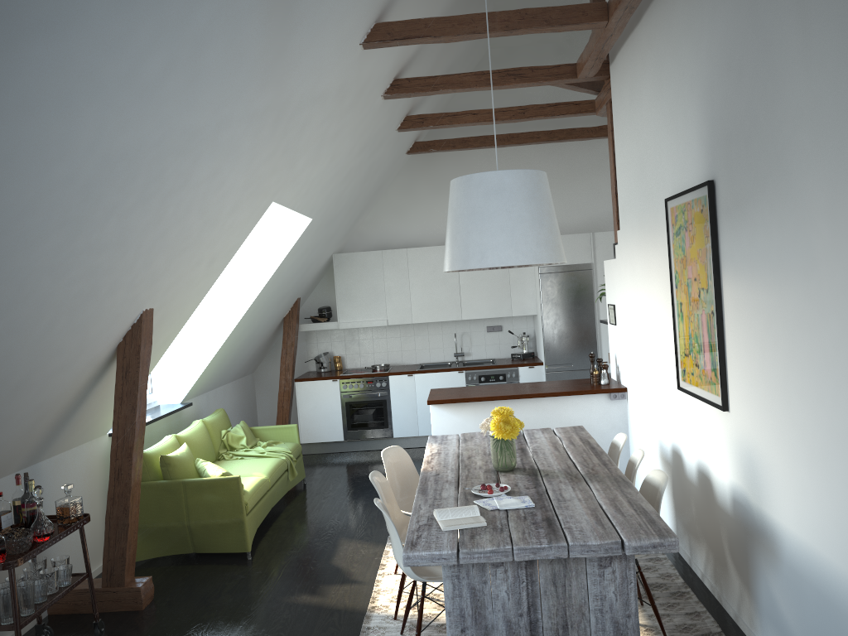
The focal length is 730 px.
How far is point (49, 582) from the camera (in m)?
3.855
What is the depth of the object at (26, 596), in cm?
364.3
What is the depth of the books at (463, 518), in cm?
340.6
